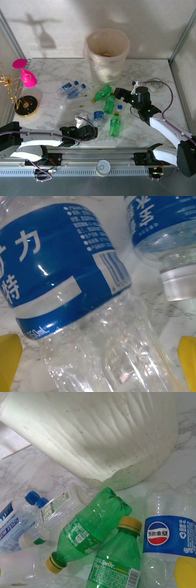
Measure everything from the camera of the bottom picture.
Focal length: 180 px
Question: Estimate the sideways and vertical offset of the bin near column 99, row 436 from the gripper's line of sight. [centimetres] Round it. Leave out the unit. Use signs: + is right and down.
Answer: +1, -5

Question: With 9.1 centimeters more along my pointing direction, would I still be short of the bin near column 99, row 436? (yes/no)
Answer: Yes.

